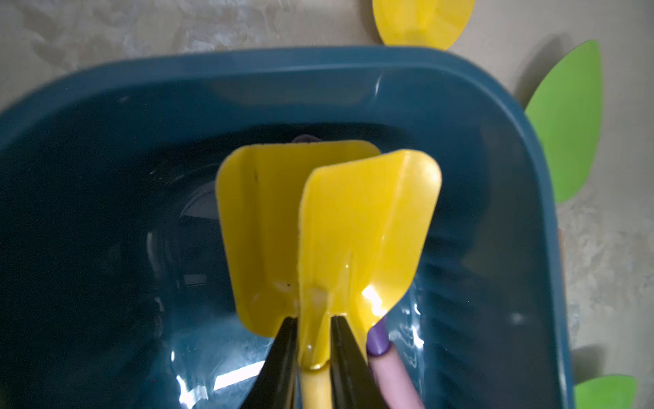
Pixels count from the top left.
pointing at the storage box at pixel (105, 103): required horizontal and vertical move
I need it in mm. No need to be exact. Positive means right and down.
(-49, -83)

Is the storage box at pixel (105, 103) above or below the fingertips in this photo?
above

